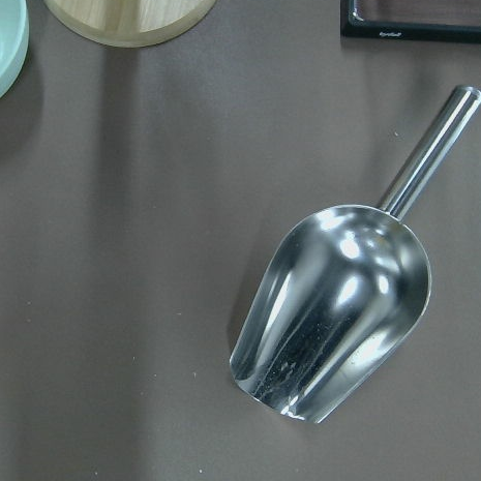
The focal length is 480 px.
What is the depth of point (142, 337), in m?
0.332
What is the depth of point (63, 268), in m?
0.337
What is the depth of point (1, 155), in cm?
34.6
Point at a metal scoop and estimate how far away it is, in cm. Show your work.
Location: (342, 294)
Edges: (328, 208), (426, 305)
Span in pixels = sqrt((426 - 328)^2 + (305 - 208)^2) = 138 px
Real span: about 8.3 cm
Distance from the camera = focal length * real span / span in pixels = 480 * 8.3 / 138 = 28.9 cm
